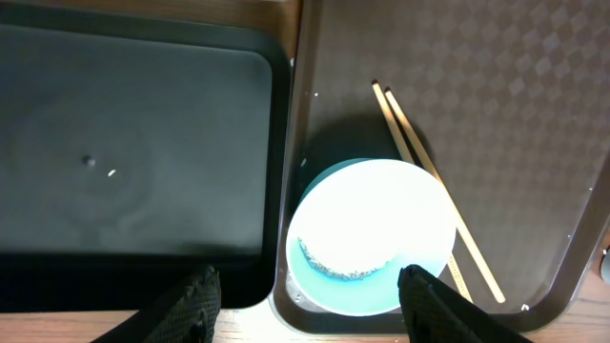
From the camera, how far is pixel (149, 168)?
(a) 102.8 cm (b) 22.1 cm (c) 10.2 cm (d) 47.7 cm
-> b
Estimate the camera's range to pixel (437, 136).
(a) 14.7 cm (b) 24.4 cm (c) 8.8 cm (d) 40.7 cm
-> b
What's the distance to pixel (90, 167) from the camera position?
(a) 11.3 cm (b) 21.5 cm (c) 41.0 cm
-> b
